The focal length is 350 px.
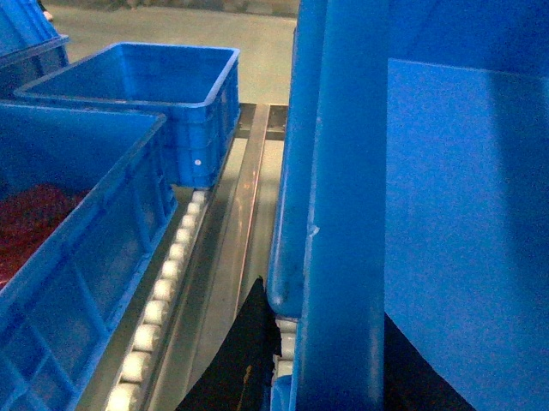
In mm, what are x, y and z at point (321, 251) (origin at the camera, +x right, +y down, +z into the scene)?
(7, 7, 66)

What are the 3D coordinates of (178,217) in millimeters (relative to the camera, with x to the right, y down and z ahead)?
(-180, 8, 606)

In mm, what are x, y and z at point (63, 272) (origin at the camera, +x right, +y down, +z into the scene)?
(-193, 53, 305)

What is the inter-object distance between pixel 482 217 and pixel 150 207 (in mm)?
410

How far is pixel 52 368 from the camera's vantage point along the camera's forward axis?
30.1 centimetres

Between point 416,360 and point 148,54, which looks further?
point 148,54

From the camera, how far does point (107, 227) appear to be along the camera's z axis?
1.234ft

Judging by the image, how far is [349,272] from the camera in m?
0.065

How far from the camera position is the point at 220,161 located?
67.5 centimetres

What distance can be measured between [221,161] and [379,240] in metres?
0.640

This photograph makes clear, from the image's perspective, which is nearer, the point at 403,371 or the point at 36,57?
the point at 403,371

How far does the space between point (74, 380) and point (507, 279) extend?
38.1 cm

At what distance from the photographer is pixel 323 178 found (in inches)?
2.76

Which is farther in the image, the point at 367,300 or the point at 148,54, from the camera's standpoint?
the point at 148,54

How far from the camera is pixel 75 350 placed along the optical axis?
0.334 metres

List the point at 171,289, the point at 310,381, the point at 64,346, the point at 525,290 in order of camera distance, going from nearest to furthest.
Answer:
the point at 310,381 < the point at 525,290 < the point at 64,346 < the point at 171,289

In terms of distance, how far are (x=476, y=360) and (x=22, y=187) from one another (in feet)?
2.262

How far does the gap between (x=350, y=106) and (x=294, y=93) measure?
18 millimetres

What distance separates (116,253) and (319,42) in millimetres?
382

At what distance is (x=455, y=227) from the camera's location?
21.9 cm

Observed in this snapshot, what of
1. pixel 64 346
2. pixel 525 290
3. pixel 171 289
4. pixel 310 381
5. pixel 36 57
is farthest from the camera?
pixel 36 57

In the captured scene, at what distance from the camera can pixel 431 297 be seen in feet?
0.729

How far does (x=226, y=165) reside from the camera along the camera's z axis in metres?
0.727
